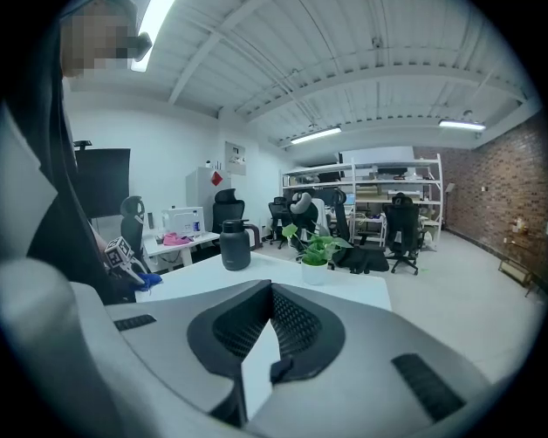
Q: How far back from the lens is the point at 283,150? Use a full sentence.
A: The point at 283,150 appears at a camera distance of 3.71 m.
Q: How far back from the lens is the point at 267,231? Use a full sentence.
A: The point at 267,231 appears at a camera distance of 3.31 m.
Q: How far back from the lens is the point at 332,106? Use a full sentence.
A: The point at 332,106 appears at a camera distance of 1.92 m.
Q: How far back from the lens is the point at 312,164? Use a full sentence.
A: The point at 312,164 appears at a camera distance of 4.48 m.
